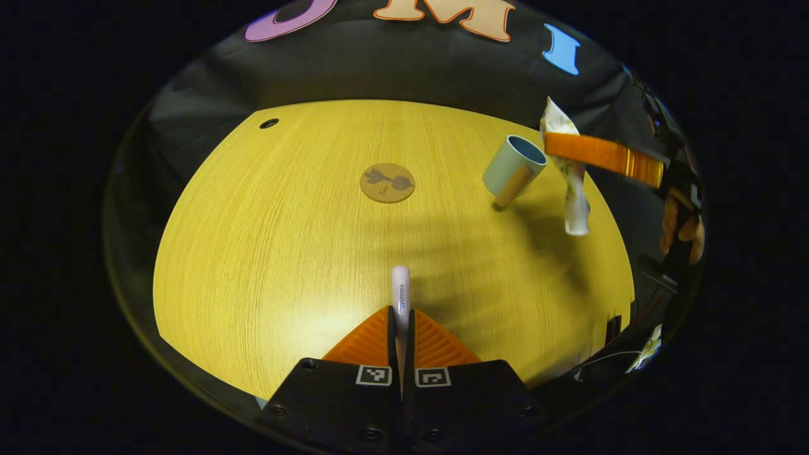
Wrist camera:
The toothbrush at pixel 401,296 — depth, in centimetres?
Approx. 14.1 centimetres.
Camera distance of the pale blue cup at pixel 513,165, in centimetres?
Approx. 24.1 centimetres.
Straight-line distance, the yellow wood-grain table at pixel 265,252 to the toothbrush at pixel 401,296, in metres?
Approx. 0.186 metres.
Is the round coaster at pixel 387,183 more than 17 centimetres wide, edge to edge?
No.
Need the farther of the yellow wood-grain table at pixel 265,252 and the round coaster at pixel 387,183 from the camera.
The round coaster.
